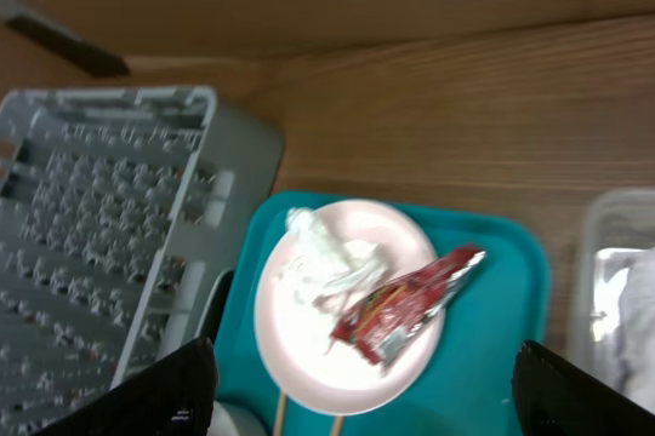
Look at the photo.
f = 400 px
Question: In the approach direction, what's the distance between the fingertips and the teal tray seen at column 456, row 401 in cm? Number only.
Answer: 14.9

Question: What 3D move, in the hand's own frame, puts the fingertips on the white plate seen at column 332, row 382 in cm? Number only. Count right and up and forward as positive.
Answer: [-2.7, -20.6, 18.2]

Question: How far does the arm still need to advance before the fingertips are even with the shiny red wrapper in cm? Number only.
Answer: 17.9

Question: What would it take, sideways and vertically, for the arm to point at the teal tray in cm? Number only. Positive means right and up.
Answer: [7.3, -19.0]

Question: Give me the side offset to the shiny red wrapper, measured from the fingertips. Use cm. Number only. Count right as positive.
Answer: 1.2

